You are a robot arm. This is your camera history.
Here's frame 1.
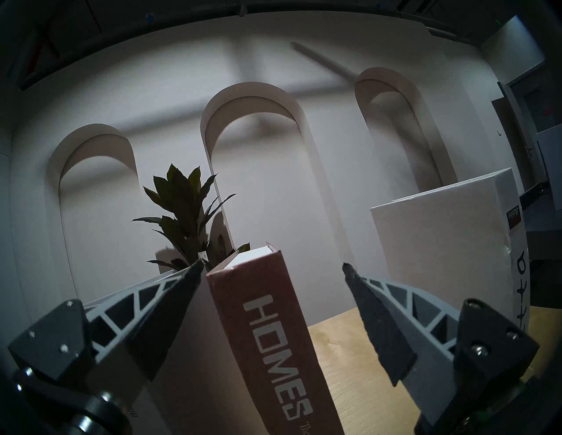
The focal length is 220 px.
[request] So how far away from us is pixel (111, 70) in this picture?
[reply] about 1.43 m
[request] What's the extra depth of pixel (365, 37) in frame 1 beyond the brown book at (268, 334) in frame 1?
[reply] about 1.72 m
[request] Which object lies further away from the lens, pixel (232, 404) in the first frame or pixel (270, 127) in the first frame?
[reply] pixel (270, 127) in the first frame
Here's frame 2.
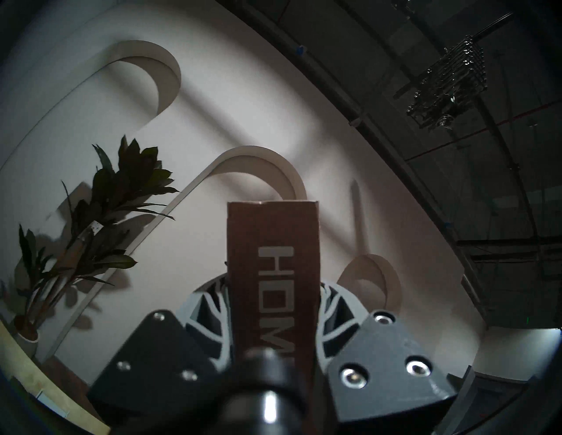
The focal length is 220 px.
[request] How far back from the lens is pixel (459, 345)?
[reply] about 2.47 m
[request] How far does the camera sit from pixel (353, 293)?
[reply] about 1.92 m
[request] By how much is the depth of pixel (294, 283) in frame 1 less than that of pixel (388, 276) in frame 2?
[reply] 0.36 m
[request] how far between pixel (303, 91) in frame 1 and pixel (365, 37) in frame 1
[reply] about 1.06 m
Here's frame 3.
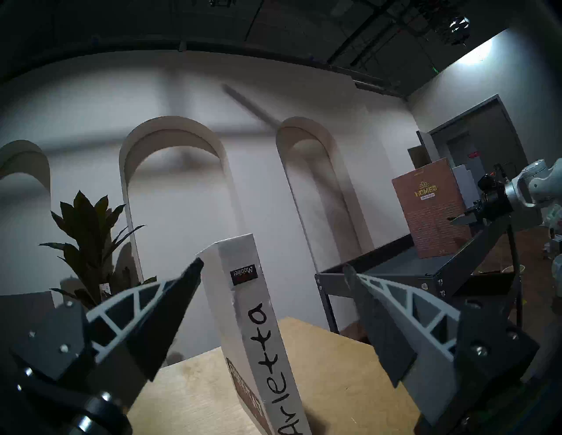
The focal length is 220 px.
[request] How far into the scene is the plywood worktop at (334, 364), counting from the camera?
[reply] about 0.37 m
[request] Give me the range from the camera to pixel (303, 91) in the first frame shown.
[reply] about 1.63 m
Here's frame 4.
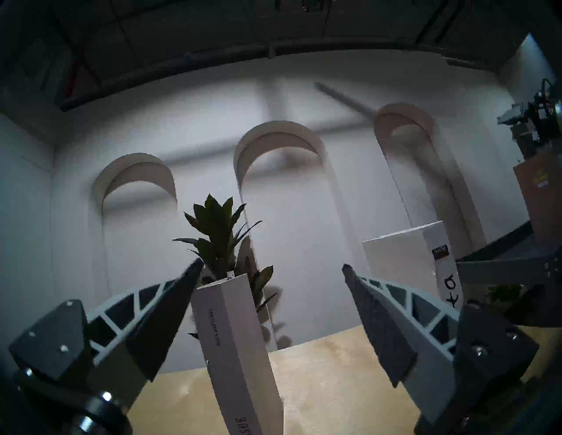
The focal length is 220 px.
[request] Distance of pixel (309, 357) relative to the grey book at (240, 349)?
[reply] about 0.40 m
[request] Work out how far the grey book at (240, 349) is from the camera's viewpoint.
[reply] about 0.23 m
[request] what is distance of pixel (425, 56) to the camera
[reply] about 2.19 m
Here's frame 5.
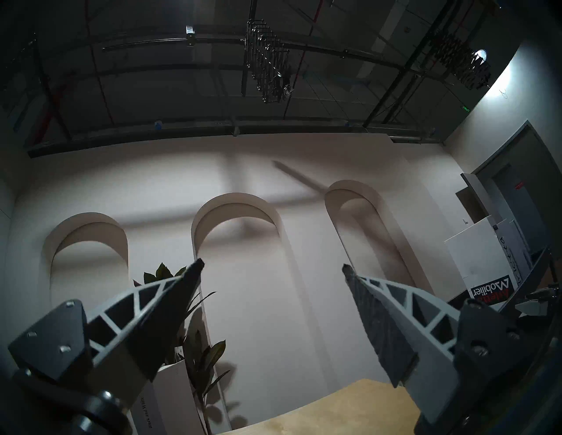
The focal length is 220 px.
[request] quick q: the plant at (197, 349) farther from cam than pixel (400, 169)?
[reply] no
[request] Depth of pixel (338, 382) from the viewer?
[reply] about 1.38 m
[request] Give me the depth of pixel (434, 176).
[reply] about 3.21 m
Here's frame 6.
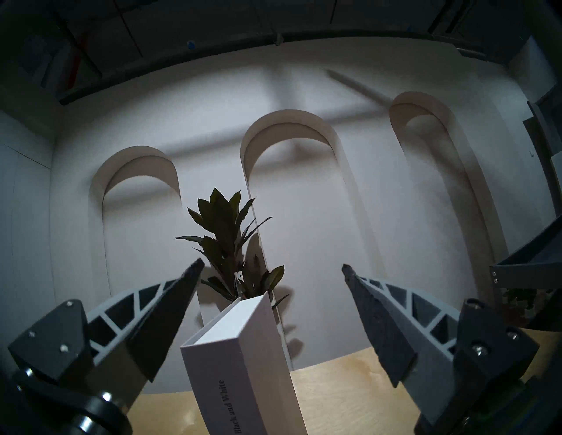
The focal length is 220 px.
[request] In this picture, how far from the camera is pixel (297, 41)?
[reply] about 1.88 m
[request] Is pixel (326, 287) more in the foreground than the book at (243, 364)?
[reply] no
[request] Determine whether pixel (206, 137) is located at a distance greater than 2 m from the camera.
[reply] no
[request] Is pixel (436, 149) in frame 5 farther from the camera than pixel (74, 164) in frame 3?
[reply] yes
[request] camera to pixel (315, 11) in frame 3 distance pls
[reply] about 3.39 m
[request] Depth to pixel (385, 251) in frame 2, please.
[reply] about 1.87 m
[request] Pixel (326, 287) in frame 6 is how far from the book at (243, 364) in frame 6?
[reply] about 1.60 m
